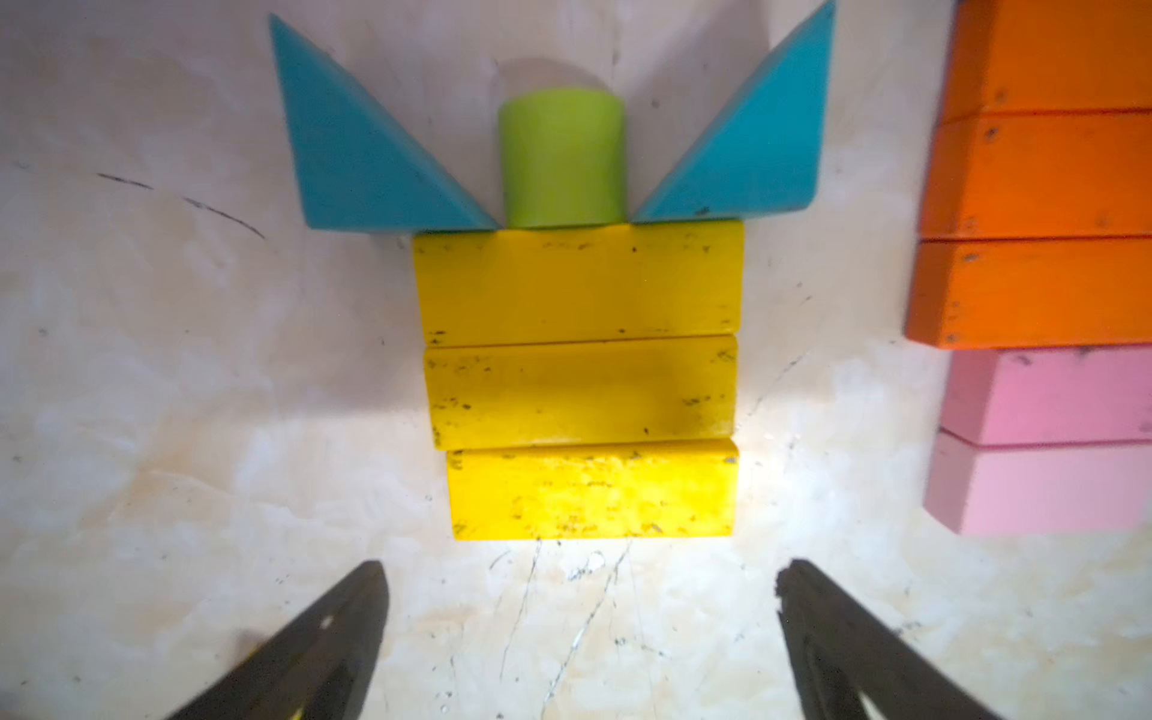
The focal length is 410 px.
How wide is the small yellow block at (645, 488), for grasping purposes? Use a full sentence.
The small yellow block at (645, 488) measures 30mm across.
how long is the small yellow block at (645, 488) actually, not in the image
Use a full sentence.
A ruler laid along the small yellow block at (645, 488) would read about 89mm.
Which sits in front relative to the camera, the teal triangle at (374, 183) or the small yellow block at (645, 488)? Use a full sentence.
Comparing the teal triangle at (374, 183) with the small yellow block at (645, 488), the nearer to the camera is the teal triangle.
